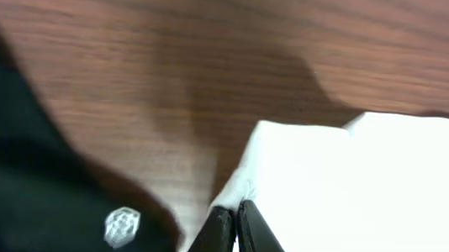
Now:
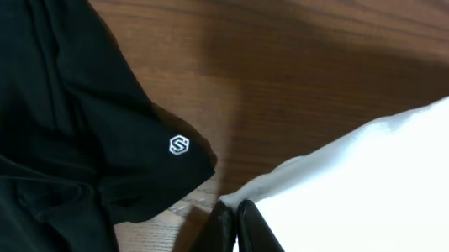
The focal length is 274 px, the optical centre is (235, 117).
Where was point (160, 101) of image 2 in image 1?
[92, 149]
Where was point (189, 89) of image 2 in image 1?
[140, 129]
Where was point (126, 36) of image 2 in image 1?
[32, 44]
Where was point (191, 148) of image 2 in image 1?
[141, 226]
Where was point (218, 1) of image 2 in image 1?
out of view
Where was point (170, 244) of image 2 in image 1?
out of view
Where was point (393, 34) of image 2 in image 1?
[440, 45]
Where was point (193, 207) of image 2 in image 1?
out of view
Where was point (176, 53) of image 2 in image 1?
[118, 72]
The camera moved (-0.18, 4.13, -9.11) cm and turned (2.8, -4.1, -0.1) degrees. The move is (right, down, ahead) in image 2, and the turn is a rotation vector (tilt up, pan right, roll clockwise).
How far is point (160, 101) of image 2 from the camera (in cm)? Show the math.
Same point in image 1: (92, 149)
Lens distortion: small
Corrected for the turn = (92, 149) rotated by (-2.8, 4.1, 0.1) degrees = (115, 161)
Parallax in y = 161 - 101 = 60 px
Pixels from centre = 161 - 117 = 44 px
Depth = (focal length * move down - pixels from centre * move ahead) / parallax = (274 * 4.13 - 44 * (-9.11)) / 60 = (1131.62 - (-400.84)) / 60 = 1532.46 / 60 = 25.5 cm
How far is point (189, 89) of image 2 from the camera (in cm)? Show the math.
Same point in image 1: (140, 129)
Lens distortion: small
Corrected for the turn = (140, 129) rotated by (-2.8, 4.1, 0.1) degrees = (161, 142)
Parallax in y = 142 - 89 = 53 px
Pixels from centre = 142 - 117 = 25 px
Depth = (focal length * move down - pixels from centre * move ahead) / parallax = (274 * 4.13 - 25 * (-9.11)) / 53 = (1131.62 - (-227.75)) / 53 = 1359.37 / 53 = 25.6 cm
